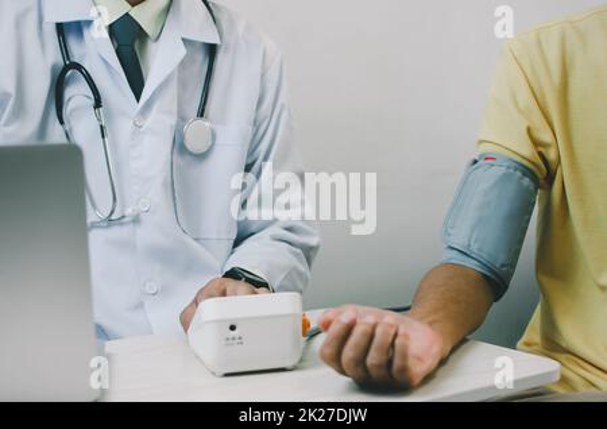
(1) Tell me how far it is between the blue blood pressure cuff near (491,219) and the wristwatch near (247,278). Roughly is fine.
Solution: 1 ft
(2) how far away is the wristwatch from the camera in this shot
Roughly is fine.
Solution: 4 ft
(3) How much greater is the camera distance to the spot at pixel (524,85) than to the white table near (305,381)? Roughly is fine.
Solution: 1 ft
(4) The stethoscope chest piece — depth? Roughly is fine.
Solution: 5 ft
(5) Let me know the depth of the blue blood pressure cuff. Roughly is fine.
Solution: 4 ft
